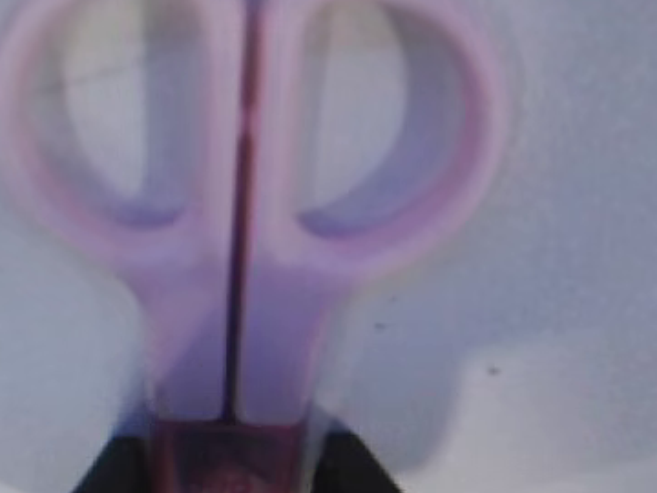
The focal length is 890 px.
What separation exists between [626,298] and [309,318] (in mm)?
39

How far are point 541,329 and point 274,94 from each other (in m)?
0.046

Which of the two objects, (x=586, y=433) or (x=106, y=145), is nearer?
(x=106, y=145)

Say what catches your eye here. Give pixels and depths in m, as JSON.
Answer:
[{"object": "pink-handled scissors", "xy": [236, 220], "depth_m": 0.098}]

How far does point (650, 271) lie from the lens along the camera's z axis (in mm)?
110

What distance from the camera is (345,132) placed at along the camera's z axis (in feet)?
0.318

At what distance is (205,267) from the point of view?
98 millimetres

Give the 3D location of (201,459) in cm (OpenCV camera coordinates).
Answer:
(-1.5, 2.6, 10.8)

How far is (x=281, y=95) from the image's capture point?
3.58 inches

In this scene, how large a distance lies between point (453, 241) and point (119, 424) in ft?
0.157

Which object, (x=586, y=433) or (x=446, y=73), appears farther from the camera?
(x=586, y=433)

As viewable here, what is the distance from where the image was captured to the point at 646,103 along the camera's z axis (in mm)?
101

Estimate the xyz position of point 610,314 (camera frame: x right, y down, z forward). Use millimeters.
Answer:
(34, 8, 112)

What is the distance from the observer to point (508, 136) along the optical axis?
0.332 ft

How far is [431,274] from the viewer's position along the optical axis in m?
0.108

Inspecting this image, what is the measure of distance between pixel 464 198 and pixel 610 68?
0.020m

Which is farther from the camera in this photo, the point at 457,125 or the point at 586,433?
the point at 586,433

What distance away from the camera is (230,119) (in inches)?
3.61
